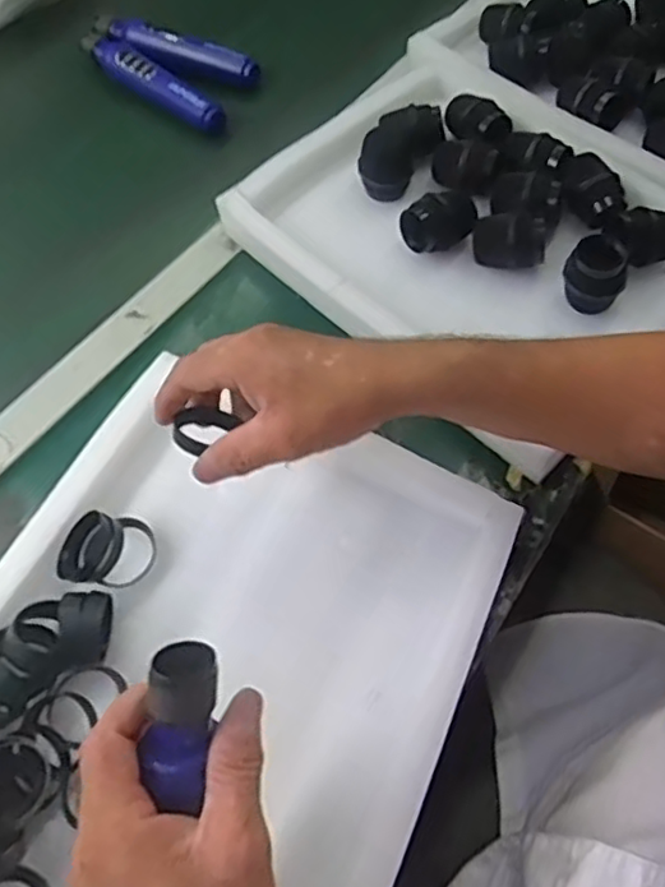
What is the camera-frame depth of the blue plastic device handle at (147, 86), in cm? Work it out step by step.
Opposite edges: (86, 40), (224, 130)
True size parallel to the image plane: about 16.9 cm
Size in pixels = sqrt((224 - 86)^2 + (130 - 40)^2) = 165 px
Focal length: about 730 px
Depth = focal length * true size / size in pixels = 730 * 16.9 / 165 = 74.8 cm
